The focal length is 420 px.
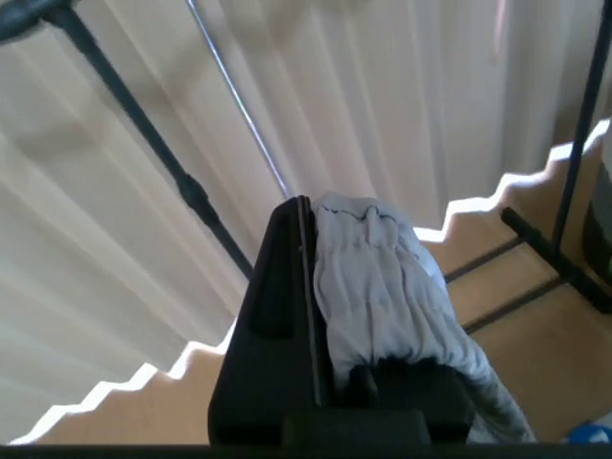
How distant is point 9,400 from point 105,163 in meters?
0.90

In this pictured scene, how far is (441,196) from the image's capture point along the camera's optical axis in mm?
1255

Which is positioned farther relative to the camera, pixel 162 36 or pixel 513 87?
pixel 513 87

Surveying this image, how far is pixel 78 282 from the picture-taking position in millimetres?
971

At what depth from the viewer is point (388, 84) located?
36.09 inches

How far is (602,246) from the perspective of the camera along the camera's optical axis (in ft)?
3.57

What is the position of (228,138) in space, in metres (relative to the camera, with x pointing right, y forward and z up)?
(-0.161, 0.855, 0.189)

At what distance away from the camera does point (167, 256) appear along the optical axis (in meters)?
1.02

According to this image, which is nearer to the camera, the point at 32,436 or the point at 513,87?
the point at 513,87

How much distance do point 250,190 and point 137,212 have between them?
259 mm

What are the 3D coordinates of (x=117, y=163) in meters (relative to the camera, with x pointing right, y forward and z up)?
(-0.372, 0.798, 0.130)

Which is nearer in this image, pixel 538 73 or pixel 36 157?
pixel 36 157

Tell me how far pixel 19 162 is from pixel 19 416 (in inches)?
38.01

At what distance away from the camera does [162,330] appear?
4.001 feet

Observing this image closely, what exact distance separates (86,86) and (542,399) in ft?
3.87

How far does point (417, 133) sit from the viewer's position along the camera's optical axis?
1.04 meters

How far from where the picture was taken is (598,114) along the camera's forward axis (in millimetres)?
1168

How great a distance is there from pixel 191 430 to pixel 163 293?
423 millimetres

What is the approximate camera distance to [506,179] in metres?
1.31

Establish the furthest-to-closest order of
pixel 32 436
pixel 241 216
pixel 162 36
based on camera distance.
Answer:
pixel 32 436
pixel 241 216
pixel 162 36

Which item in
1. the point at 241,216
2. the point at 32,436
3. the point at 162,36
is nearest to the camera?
the point at 162,36

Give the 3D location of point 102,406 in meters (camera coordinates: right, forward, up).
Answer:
(-0.662, 1.305, -0.575)

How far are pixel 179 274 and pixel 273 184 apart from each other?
0.35 metres
